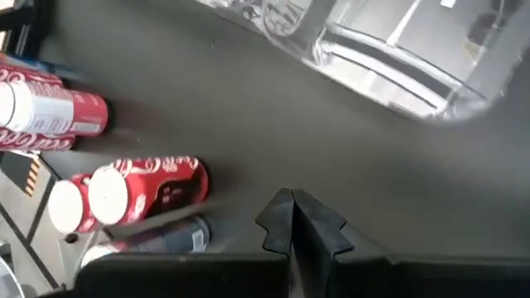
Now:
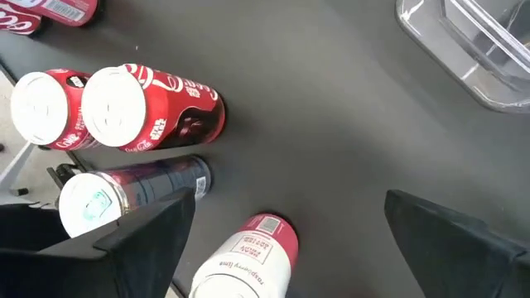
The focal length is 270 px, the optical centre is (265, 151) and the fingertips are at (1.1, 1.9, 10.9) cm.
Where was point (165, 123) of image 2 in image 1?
[145, 198]
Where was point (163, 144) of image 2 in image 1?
[150, 213]
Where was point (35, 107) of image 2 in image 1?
[61, 206]
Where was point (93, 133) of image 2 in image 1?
[97, 217]
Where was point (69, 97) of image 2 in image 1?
[82, 194]
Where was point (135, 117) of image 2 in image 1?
[121, 199]
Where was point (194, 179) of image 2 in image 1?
[189, 235]
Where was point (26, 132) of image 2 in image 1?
[59, 226]
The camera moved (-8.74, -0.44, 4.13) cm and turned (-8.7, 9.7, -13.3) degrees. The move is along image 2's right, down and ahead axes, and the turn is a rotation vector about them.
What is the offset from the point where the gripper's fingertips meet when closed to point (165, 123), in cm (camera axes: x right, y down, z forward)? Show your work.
Match in image 1: (145, 198)
Lens distortion: small
Without the rotation = (145, 198) rotated by (8.7, -9.7, 13.3) degrees = (83, 122)
Disparity in x = 83 - 165 = -82 px
Pixels from centre = 83 - 265 = -182 px
Depth = (focal length × move right - pixels from centre × move ahead) / disparity = (270 × (-8.74) - (-182) × 4.13) / (-82) = (-2359.8 - (-751.66)) / (-82) = -1608.14 / (-82) = 19.6 cm
Right of the camera = (x - centre x) × depth / focal length = (165 - 265) × 19.6 / 270 = -7.3 cm
Down from the camera = (y - centre y) × depth / focal length = (123 - 151) × 19.6 / 270 = -2.0 cm
From the fingertips = (right, down, depth) - fingertips = (-7.3, -2.0, 19.6) - (1.1, 1.9, 10.9) = (-8.4, -3.9, 8.7) cm
Would the fingertips close on that exact spot? no
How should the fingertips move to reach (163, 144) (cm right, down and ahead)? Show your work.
Match in image 1: (150, 213)
Lens distortion: small
Without the rotation = (150, 213) rotated by (8.7, -9.7, 13.3) degrees = (86, 139)
Disparity in x = 86 - 163 = -77 px
Pixels from centre = 86 - 265 = -179 px
Depth = (focal length × move right - pixels from centre × move ahead) / disparity = (270 × (-8.74) - (-179) × 4.13) / (-77) = (-2359.8 - (-739.27)) / (-77) = -1620.53 / (-77) = 21.0 cm
Right of the camera = (x - centre x) × depth / focal length = (163 - 265) × 21.0 / 270 = -7.9 cm
Down from the camera = (y - centre y) × depth / focal length = (144 - 151) × 21.0 / 270 = -0.5 cm
From the fingertips = (right, down, depth) - fingertips = (-7.9, -0.5, 21.0) - (1.1, 1.9, 10.9) = (-9.0, -2.4, 10.1) cm
Would the fingertips close on that exact spot? no
